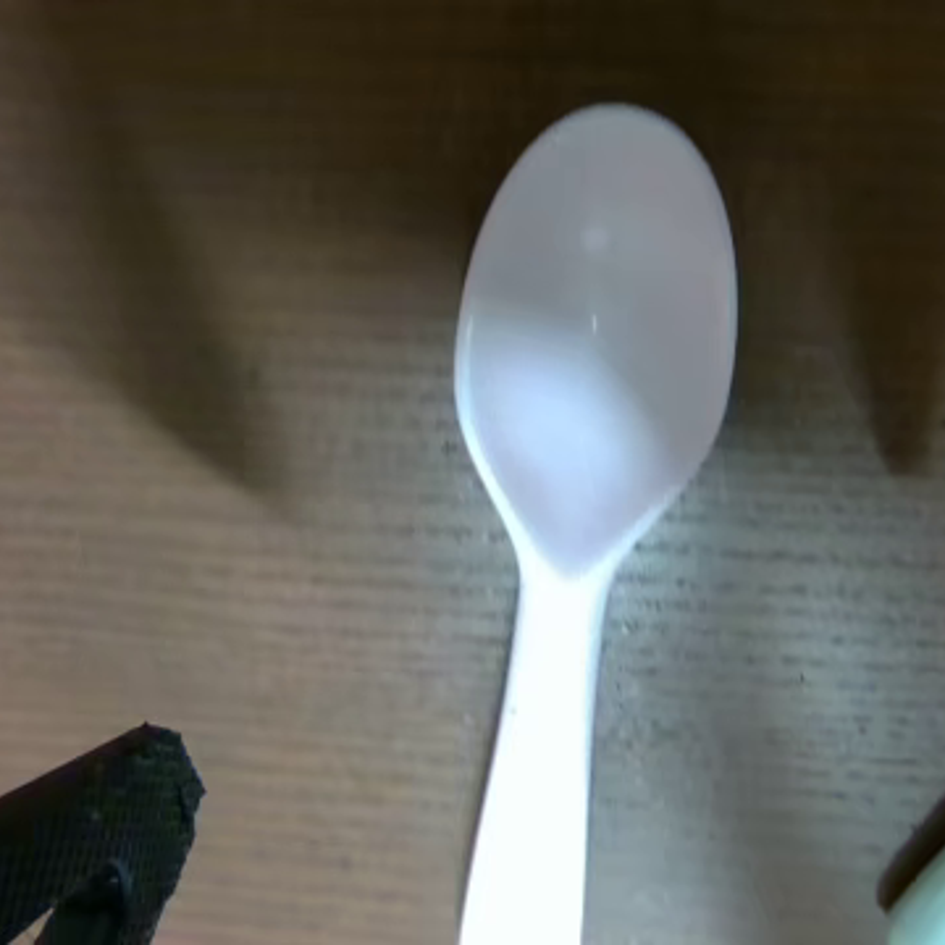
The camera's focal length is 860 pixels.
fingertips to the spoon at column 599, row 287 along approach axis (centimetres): 3
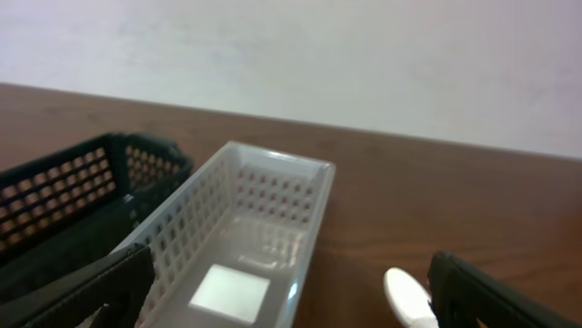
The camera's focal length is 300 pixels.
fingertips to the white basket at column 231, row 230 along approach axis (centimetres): 20
